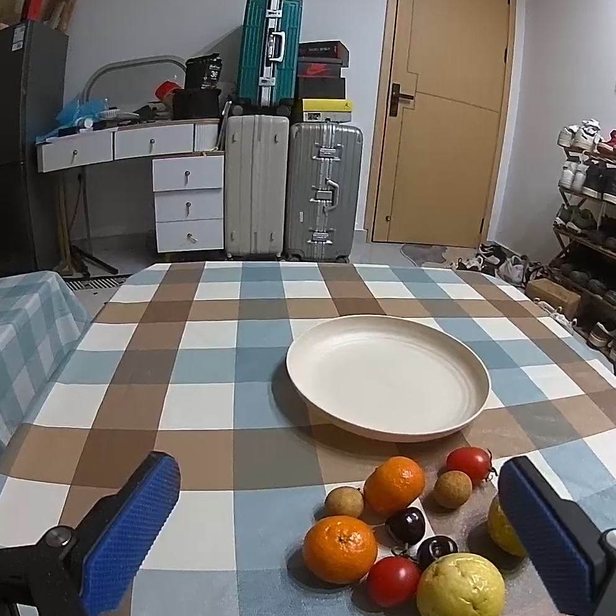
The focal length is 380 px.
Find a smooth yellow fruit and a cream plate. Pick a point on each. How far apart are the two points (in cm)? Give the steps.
Smooth yellow fruit: at (459, 593), depth ≈ 15.5 cm
Cream plate: at (387, 377), depth ≈ 38.8 cm
Gap in the image plane ≈ 9.1 cm
Depth gap = 38.8 - 15.5 = 23.3 cm
Total distance = √(gap in the image plane² + depth gap²) = √(9.1² + 23.3²) = 25.0 cm
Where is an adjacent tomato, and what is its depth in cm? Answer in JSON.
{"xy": [394, 579], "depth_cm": 18.0}
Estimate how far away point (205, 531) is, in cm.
22.0
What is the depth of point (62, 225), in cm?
170.6
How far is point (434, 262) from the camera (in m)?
2.34
